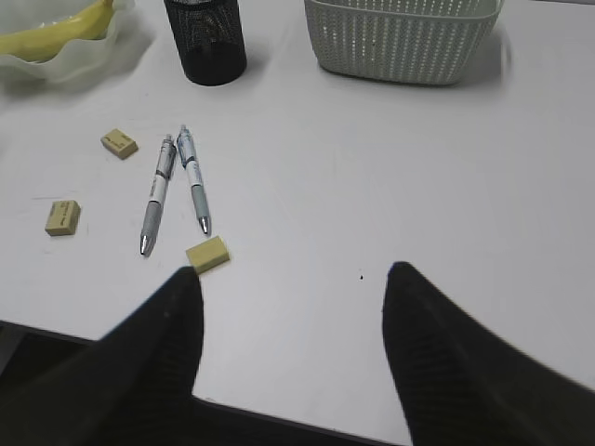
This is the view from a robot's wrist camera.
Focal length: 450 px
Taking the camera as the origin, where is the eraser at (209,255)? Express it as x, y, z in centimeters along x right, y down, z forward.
(-7.1, 3.9, 36.3)
